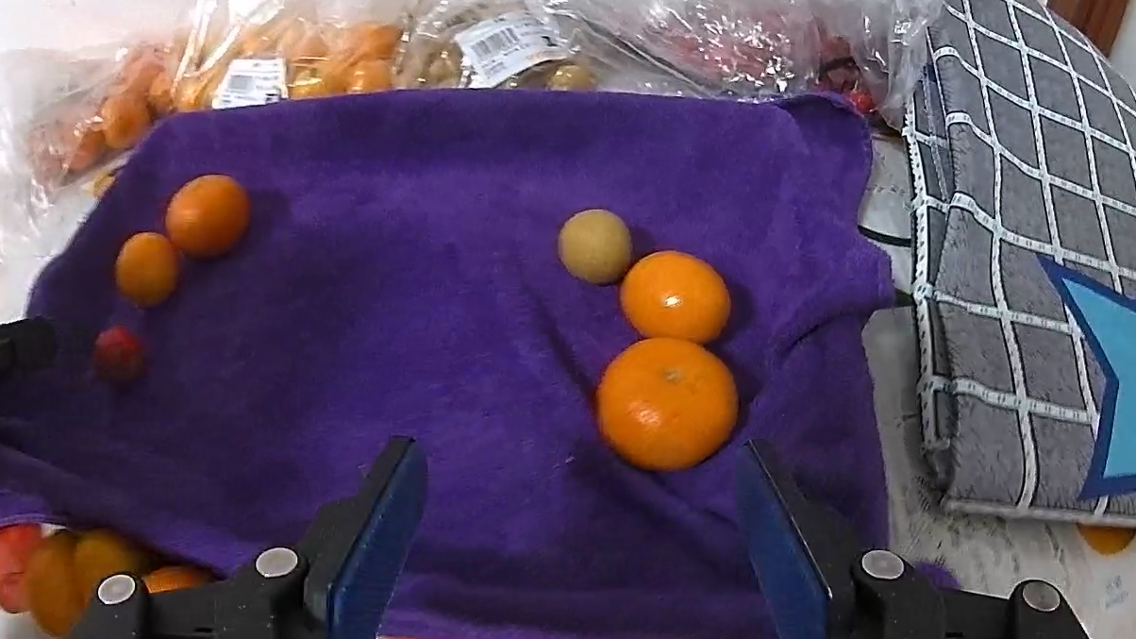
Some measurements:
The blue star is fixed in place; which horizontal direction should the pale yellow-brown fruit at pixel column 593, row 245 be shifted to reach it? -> right
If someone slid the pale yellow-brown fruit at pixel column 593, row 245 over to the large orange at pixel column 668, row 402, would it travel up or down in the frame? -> down
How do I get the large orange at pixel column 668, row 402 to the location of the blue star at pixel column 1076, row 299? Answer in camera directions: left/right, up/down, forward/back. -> right 192 millimeters, up 28 millimeters and forward 27 millimeters
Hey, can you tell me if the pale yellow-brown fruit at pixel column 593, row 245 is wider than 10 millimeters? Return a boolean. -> true
